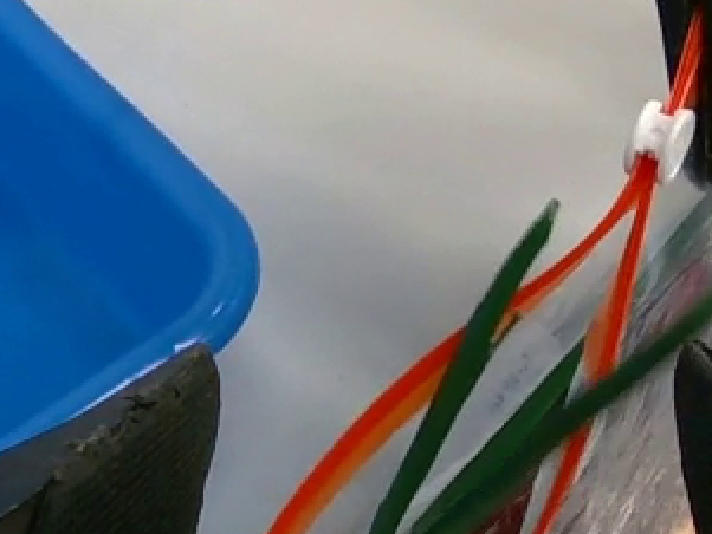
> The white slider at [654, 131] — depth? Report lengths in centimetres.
approximately 17.4 centimeters
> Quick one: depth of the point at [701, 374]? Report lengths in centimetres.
approximately 13.0 centimeters
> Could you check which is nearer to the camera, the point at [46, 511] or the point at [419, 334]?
the point at [46, 511]
